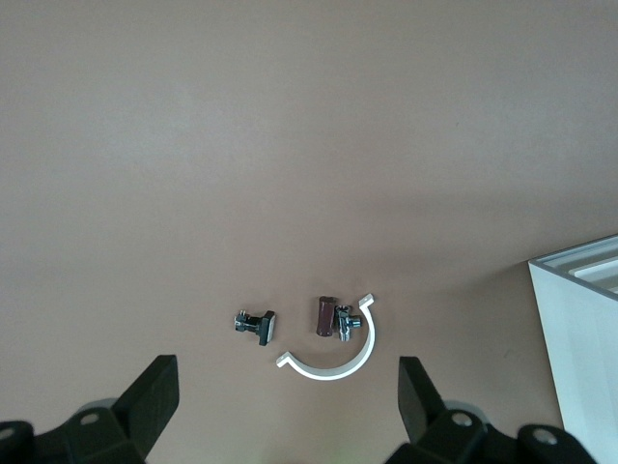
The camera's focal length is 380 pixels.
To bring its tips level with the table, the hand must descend 453 millimeters.
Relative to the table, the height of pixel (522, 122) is 0 millimeters.
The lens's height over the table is 603 millimeters.
